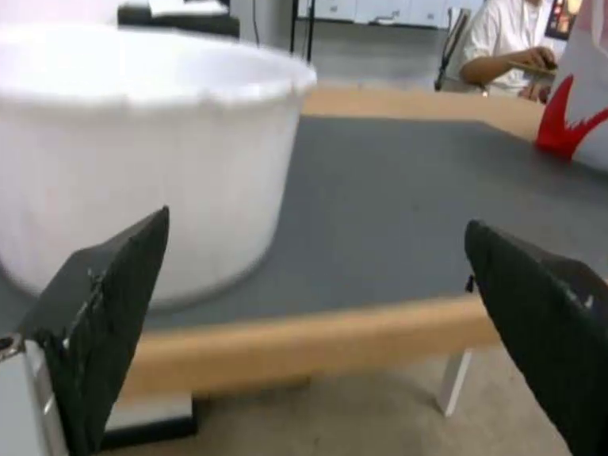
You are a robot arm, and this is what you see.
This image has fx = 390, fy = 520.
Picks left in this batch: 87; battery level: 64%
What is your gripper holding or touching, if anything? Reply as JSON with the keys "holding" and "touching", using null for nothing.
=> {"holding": null, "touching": null}
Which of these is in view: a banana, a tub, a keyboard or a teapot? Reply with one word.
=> Tub
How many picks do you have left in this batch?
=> 87 picks left
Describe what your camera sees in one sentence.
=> A large white tub with a scalloped rim sits on a dark grey tabletop with a light wood-coloured edge, between two black gripper fingers, while a person in a pale shirt is partly visible in the background.
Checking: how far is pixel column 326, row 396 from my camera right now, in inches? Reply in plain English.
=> 50.4 inches.
